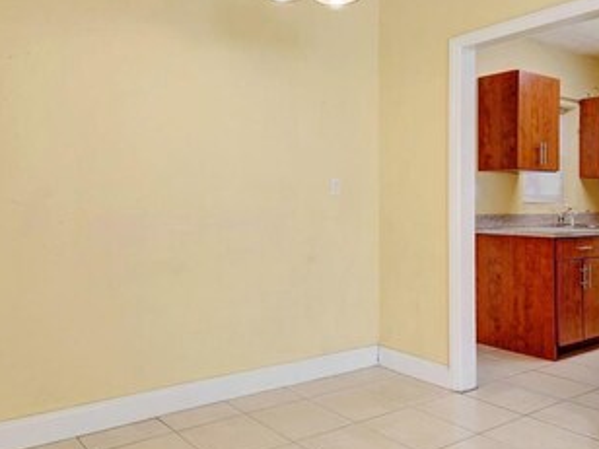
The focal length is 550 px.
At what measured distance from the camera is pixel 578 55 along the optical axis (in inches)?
227

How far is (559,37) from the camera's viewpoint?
5.14 meters

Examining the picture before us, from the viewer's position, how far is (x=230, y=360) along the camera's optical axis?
10.9 ft

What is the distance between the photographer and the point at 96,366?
9.16ft

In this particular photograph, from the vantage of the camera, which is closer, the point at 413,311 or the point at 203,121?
the point at 203,121

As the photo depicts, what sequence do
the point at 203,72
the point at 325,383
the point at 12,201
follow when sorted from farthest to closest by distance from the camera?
the point at 325,383 > the point at 203,72 > the point at 12,201

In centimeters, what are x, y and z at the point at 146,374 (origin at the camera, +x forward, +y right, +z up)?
(298, -83, -80)

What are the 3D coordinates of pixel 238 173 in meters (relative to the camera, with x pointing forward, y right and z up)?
(3.29, -0.38, 0.31)

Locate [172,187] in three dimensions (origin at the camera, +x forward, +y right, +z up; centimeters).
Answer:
(301, -71, 21)

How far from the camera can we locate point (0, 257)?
8.13 feet

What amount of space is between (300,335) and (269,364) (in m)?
0.29

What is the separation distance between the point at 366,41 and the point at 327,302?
1855 mm

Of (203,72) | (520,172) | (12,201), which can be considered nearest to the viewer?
(12,201)

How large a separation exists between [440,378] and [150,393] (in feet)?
5.95

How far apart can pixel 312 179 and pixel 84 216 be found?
59.9 inches

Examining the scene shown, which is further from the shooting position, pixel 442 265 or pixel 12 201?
pixel 442 265

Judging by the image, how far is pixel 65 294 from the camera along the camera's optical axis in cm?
267

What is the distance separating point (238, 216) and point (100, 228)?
85 centimetres

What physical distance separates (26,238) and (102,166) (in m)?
0.51

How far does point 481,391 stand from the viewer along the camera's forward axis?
3582 millimetres

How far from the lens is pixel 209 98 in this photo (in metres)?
3.13

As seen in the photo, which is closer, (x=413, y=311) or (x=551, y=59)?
(x=413, y=311)

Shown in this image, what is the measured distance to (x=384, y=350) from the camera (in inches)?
159
